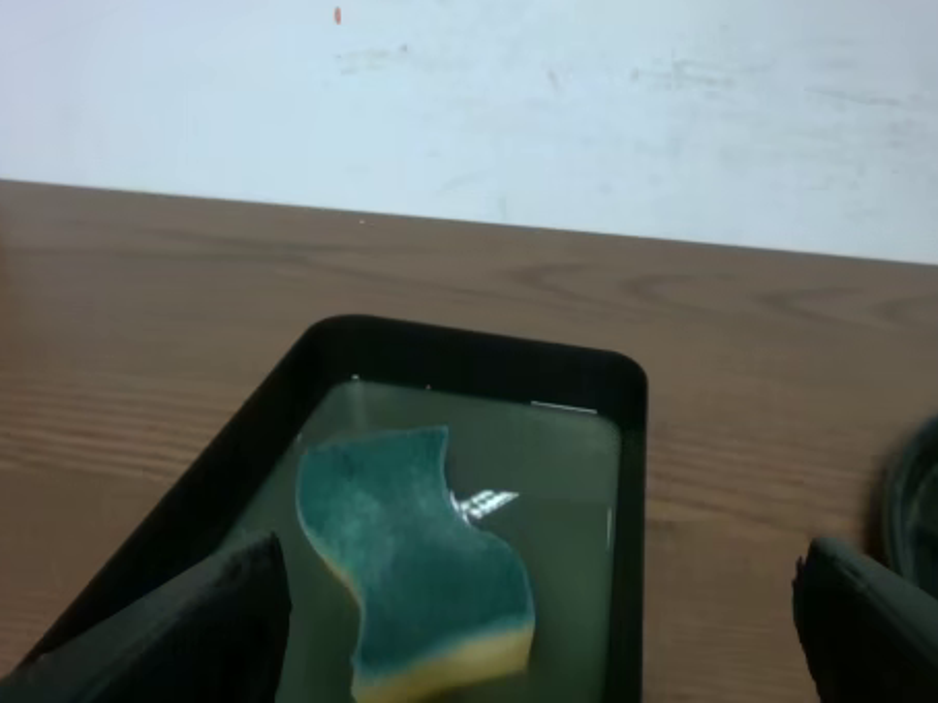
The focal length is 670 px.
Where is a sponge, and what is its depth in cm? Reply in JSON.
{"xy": [430, 571], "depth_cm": 25.0}
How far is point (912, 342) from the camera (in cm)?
48.9
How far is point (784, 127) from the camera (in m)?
0.551
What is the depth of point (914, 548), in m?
0.313
